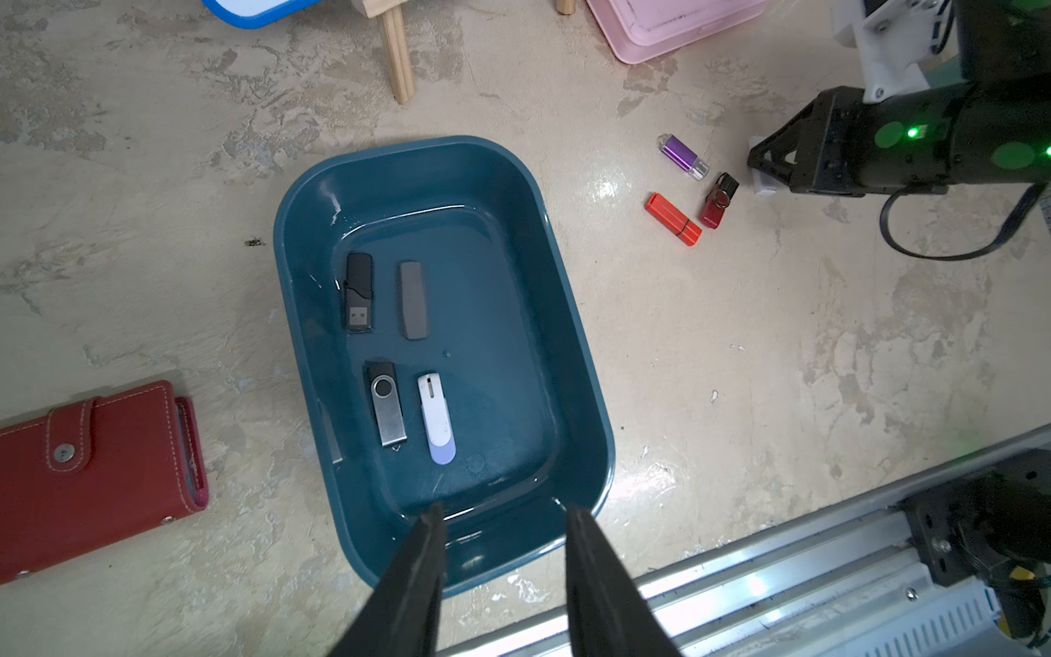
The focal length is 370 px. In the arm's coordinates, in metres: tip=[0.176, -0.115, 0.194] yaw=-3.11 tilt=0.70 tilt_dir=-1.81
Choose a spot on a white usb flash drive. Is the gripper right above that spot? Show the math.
White usb flash drive: pixel (432, 398)
Spot straight below the gripper: (458, 444)
Error right in the picture: about -0.019 m
Error up in the picture: about 0.032 m
Picture right, in the arm's axes = (cos(yaw), sin(yaw)) = (cos(-3.11), sin(-3.11)) = (-1.000, -0.032)
Picture up, in the arm's axes = (-sin(yaw), cos(yaw)) = (0.032, -1.000)
Move = error right * picture right + error up * picture up = -0.019 * (-1.000, -0.032) + 0.032 * (0.032, -1.000) = (0.020, -0.031) m
New position = tip + move = (0.176, -0.115) + (0.020, -0.031) = (0.196, -0.146) m
Distance to move = sqrt(0.020^2 + (-0.031)^2) = 0.037 m
Lined up (within 0.02 m)? 0.037 >= 0.02, so no
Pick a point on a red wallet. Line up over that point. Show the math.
Red wallet: pixel (104, 464)
Spot straight below the gripper: (458, 444)
Error right in the picture: about -0.204 m
Error up in the picture: about -0.003 m
Picture right, in the arm's axes = (cos(yaw), sin(yaw)) = (cos(-3.11), sin(-3.11)) = (-1.000, -0.032)
Picture up, in the arm's axes = (-sin(yaw), cos(yaw)) = (0.032, -1.000)
Move = error right * picture right + error up * picture up = -0.204 * (-1.000, -0.032) + (-0.003) * (0.032, -1.000) = (0.204, 0.010) m
New position = tip + move = (0.176, -0.115) + (0.204, 0.010) = (0.380, -0.105) m
Distance to move = sqrt(0.204^2 + 0.010^2) = 0.204 m
Lined up before the move (within 0.02 m)? 0.204 >= 0.02, so no
